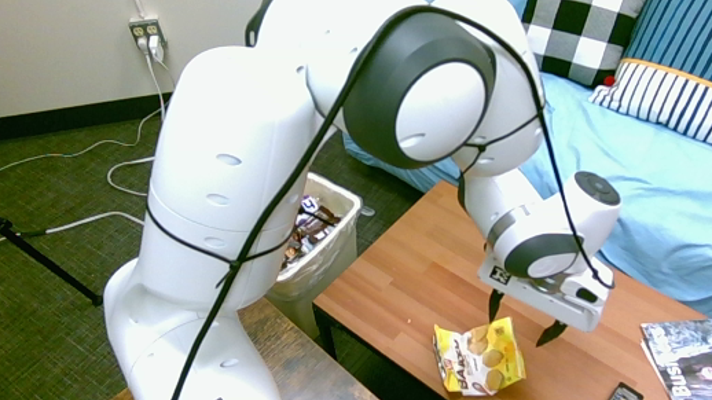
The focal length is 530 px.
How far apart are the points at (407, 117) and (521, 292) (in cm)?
57.6
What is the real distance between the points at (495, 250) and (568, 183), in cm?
12.9
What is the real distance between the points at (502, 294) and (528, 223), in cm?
24.2
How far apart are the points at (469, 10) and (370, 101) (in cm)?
14.9
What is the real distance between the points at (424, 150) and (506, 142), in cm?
14.8
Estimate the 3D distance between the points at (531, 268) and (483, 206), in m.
0.104
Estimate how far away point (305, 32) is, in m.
0.375
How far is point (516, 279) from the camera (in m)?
0.835
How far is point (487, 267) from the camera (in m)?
0.847
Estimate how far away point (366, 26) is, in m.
0.339
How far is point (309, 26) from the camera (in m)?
0.372
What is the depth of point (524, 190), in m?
0.708
